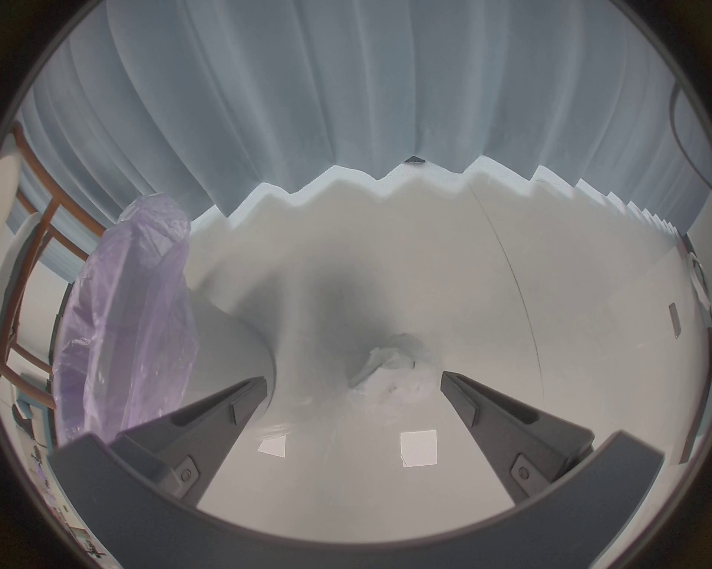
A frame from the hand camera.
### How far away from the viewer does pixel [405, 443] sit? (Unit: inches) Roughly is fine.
Somewhere near 7 in.

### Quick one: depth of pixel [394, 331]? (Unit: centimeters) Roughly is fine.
Close to 26 cm.

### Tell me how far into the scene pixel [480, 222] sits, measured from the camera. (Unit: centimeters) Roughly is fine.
34 cm from the camera.

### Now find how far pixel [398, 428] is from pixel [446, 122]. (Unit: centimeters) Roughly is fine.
About 52 cm apart.

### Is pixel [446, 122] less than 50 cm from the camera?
Yes

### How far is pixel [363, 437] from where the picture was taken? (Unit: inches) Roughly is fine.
8 in from the camera.

